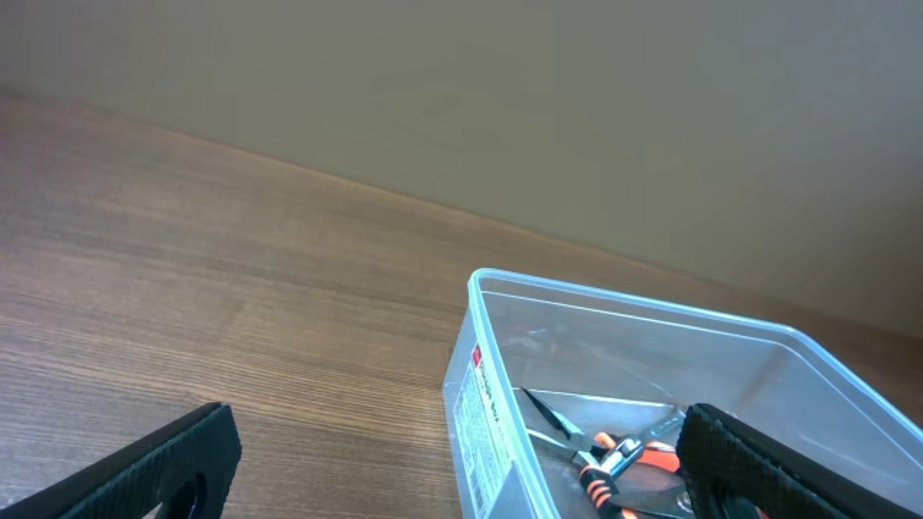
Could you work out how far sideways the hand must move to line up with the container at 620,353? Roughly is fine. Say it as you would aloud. Thirteen centimetres to the right.
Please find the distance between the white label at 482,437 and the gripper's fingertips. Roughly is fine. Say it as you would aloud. Sixteen centimetres.
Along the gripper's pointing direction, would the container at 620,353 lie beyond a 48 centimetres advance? No.
